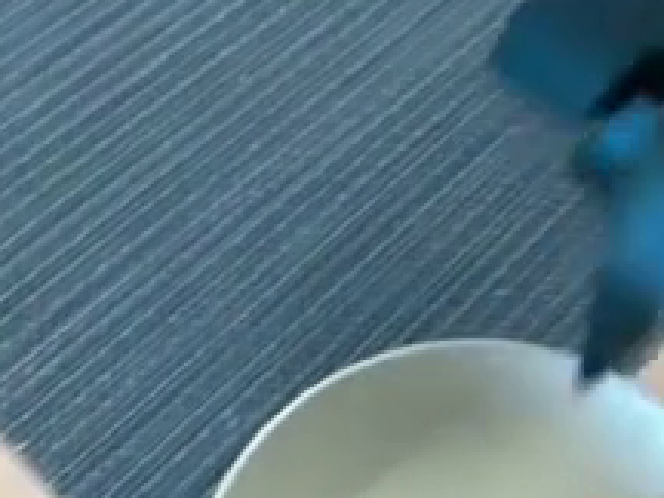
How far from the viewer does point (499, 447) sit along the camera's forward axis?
0.33 metres

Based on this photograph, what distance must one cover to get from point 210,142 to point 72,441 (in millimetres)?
124

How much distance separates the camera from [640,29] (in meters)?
0.28

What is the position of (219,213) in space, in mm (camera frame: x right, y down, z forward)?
(-41, -12, 357)

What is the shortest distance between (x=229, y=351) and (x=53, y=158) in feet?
0.31

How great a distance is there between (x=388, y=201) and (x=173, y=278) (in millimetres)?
87

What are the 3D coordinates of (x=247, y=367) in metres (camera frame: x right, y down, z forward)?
(-0.029, 0.040, 0.333)

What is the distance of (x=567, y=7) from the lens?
11.20 inches

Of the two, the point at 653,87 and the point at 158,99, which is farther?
the point at 158,99

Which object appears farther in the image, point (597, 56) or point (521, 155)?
point (521, 155)

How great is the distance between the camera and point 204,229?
1.159ft

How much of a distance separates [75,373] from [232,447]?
0.06 meters

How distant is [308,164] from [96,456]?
0.14 meters

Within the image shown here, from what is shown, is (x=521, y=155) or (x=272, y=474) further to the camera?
(x=521, y=155)

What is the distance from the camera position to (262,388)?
13.02 inches

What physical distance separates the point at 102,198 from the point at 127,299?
0.130 feet

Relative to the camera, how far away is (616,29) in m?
0.28

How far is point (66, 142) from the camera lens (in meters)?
0.36

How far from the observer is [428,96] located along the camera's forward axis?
1.321 ft

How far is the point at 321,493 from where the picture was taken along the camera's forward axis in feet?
1.01

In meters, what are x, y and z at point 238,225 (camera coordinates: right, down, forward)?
(-0.034, -0.008, 0.357)
